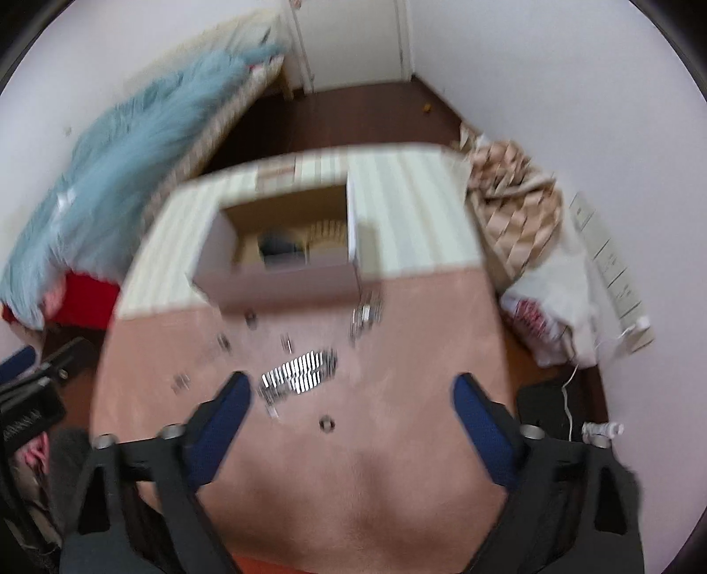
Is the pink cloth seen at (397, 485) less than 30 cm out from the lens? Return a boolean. true
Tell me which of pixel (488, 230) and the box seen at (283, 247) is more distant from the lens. pixel (488, 230)
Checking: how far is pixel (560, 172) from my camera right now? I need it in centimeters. 56.9 cm
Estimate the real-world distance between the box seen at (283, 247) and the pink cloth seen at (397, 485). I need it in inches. 10.2 in
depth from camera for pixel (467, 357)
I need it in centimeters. 24.8 cm
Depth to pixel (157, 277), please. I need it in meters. 0.366 m
